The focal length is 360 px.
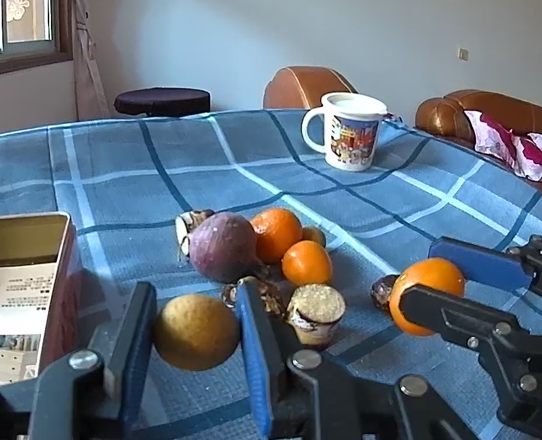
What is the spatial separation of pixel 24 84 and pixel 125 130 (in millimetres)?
1587

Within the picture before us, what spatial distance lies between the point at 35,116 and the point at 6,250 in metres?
1.839

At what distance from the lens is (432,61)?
2.409 m

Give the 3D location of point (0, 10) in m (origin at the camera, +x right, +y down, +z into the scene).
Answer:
(-1.274, -1.051, 1.155)

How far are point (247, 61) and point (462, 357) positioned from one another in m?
2.477

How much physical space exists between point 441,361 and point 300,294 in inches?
4.31

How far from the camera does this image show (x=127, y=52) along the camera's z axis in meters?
2.227

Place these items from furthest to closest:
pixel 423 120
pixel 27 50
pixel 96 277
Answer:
pixel 423 120
pixel 27 50
pixel 96 277

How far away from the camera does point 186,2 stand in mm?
2113

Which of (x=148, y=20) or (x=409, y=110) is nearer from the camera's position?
(x=148, y=20)

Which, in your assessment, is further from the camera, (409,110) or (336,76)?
(409,110)

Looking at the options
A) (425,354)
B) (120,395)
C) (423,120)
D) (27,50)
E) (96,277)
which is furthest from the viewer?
(423,120)

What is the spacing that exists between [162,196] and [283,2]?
2.336m

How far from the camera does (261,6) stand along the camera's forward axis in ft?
7.124

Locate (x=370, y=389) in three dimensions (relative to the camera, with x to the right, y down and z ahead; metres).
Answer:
(0.026, 0.041, 0.078)

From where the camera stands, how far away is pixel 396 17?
224.5cm

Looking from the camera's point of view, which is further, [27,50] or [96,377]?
[27,50]

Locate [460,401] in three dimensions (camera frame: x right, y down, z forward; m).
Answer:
(0.122, 0.109, 0.176)

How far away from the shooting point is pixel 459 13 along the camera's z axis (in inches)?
87.97

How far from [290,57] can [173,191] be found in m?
2.285

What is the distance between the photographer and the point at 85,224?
0.295m

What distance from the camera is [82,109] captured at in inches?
82.90

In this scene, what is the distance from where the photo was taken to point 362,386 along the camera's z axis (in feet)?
0.259
